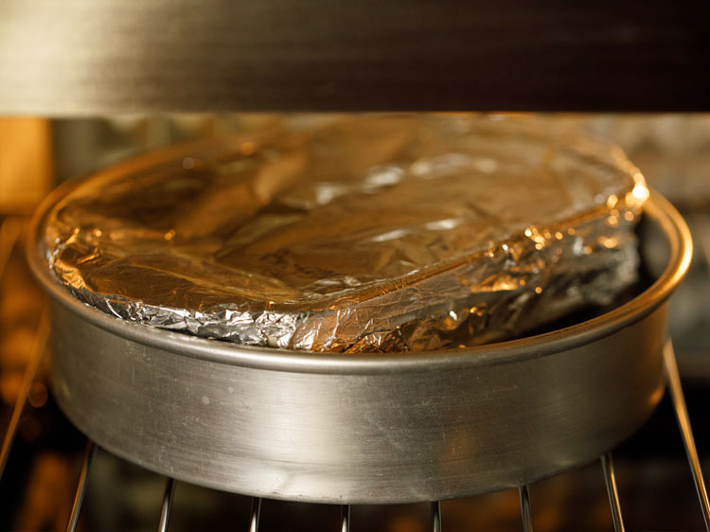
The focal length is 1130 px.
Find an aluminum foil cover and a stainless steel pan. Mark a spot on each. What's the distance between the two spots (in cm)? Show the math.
Aluminum foil cover: at (357, 234), depth ≈ 47.0 cm
Stainless steel pan: at (361, 399), depth ≈ 38.5 cm
Offset across the image ≈ 5.8 cm
Depth offset = 47.0 - 38.5 = 8.5 cm
Straight-line distance = √(offset across the image² + depth offset²) = √(5.8² + 8.5²) = 10.3 cm
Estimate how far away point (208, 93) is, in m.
0.443
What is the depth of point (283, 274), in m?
0.433
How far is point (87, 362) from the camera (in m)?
0.422
